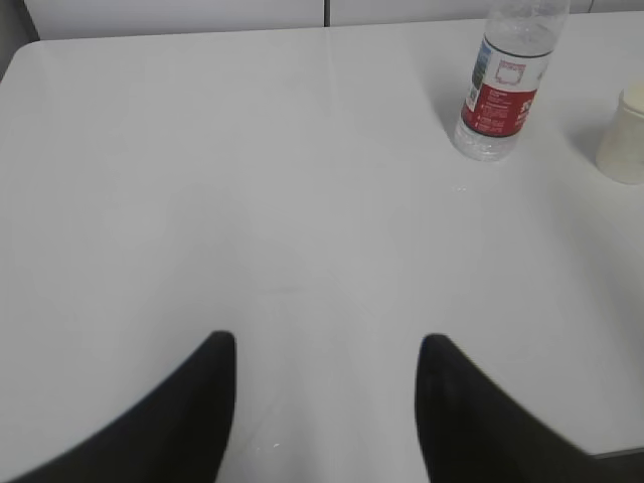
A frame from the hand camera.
How far are the fingers' ends from the bottle at pixel [524, 29]? -> approximately 37.6 cm
